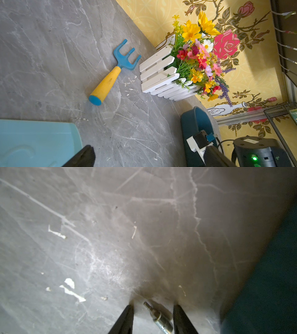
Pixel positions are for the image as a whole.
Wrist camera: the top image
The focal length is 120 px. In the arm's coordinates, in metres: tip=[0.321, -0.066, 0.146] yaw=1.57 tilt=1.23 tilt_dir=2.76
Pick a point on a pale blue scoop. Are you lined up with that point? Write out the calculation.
Pale blue scoop: at (24, 143)
Going straight down, the gripper lands at: (80, 160)
Gap right in the image ≈ -0.070 m
Gap up in the image ≈ 0.014 m
Image right, in the arm's axes = (cos(yaw), sin(yaw)) = (cos(1.57), sin(1.57)) = (0.001, 1.000)
Image up, in the arm's axes = (-sin(yaw), cos(yaw)) = (-1.000, 0.001)
Move = gap right × image right + gap up × image up = -0.070 × (0.001, 1.000) + 0.014 × (-1.000, 0.001) = (-0.014, -0.070) m
New position = tip + move = (0.321, -0.066) + (-0.014, -0.070) = (0.307, -0.136) m
Distance to move = √((-0.014)² + (-0.070)²) = 0.071 m
Lined up (within 0.02 m)? 0.071 ≥ 0.02, so no
